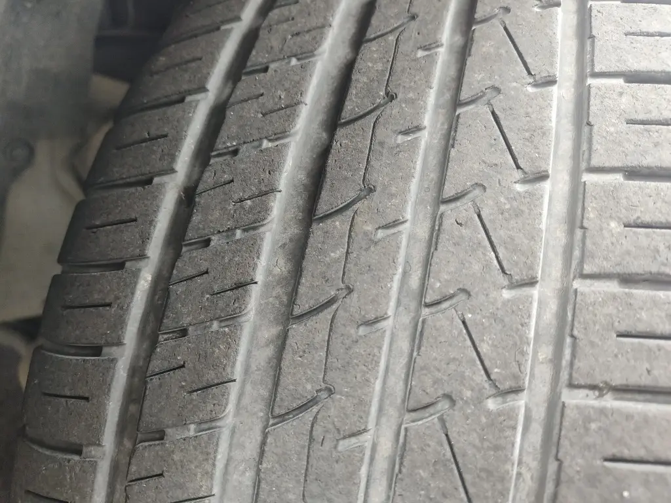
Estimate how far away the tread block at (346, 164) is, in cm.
13.3
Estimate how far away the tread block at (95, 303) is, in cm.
14.7
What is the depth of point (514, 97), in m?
0.131
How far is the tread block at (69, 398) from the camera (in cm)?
14.1
